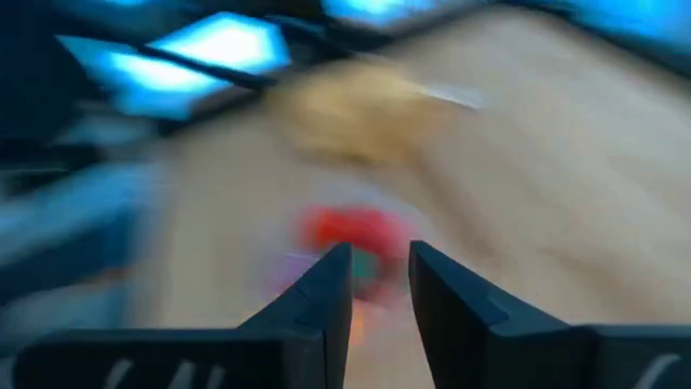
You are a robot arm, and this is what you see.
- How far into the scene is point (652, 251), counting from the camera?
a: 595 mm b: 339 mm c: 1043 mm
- b
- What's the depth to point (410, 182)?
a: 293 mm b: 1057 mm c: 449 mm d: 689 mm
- c
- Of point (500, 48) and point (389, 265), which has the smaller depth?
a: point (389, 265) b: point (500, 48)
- a
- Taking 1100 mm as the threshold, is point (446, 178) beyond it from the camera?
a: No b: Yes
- a
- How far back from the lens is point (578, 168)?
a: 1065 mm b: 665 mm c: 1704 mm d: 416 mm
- d
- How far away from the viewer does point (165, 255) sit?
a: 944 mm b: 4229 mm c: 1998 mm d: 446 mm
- d
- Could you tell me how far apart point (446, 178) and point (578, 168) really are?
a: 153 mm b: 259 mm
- a
